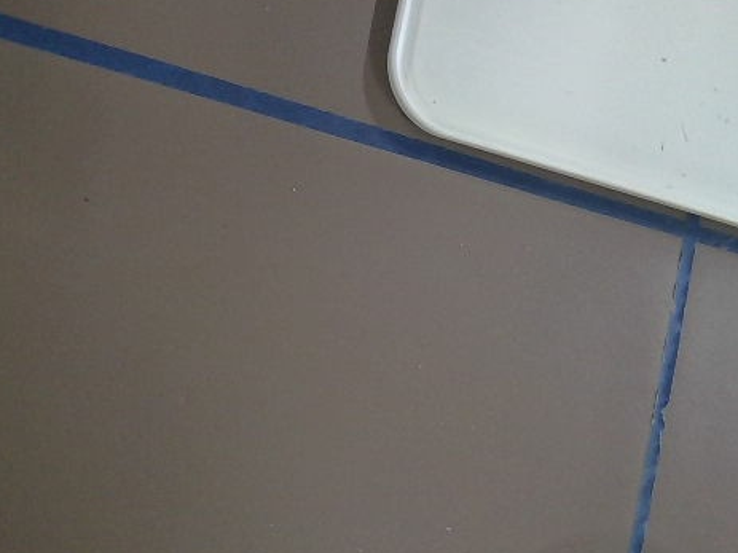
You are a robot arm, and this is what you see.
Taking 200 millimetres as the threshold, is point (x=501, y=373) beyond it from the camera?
Yes
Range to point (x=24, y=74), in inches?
11.7 inches
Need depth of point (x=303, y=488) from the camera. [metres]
0.340 metres
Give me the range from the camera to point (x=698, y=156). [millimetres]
417 millimetres
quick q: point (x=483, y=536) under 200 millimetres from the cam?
No
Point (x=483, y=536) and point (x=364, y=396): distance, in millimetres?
99 millimetres
